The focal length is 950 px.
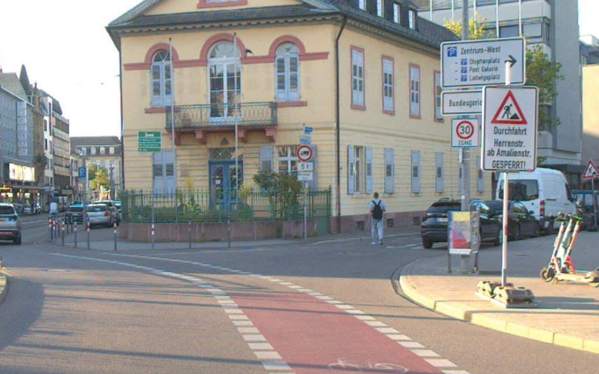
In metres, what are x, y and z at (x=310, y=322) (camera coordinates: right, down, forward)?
(0.15, 1.83, 13.42)

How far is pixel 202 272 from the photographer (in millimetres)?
22593

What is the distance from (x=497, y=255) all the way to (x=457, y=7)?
51.9m

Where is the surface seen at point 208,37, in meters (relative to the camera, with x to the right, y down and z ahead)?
(-3.98, -6.23, 41.28)

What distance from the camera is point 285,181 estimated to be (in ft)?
122

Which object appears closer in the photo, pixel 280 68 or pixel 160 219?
pixel 160 219

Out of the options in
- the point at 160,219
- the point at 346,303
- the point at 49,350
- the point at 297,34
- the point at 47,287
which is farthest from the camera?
the point at 297,34

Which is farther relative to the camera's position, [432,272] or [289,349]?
[432,272]

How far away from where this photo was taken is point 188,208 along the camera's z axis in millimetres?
41446

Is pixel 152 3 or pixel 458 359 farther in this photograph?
pixel 152 3

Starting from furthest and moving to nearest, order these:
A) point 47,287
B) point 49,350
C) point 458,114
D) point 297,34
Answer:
point 297,34, point 458,114, point 47,287, point 49,350

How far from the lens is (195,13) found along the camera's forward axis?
136ft

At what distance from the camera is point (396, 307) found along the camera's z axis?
15.6 metres

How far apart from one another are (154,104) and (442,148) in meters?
17.8

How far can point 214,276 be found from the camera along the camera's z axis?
2167 cm

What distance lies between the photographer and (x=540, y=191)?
37.5 metres

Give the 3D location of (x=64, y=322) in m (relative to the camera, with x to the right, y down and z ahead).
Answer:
(-3.21, 1.76, 12.79)

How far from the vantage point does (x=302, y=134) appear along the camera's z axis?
133 ft

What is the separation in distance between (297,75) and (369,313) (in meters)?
26.6

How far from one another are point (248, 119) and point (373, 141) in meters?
6.44

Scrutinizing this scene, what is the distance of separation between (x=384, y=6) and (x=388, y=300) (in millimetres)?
33349

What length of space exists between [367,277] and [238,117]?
1793 centimetres

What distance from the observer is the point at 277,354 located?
10.4 m
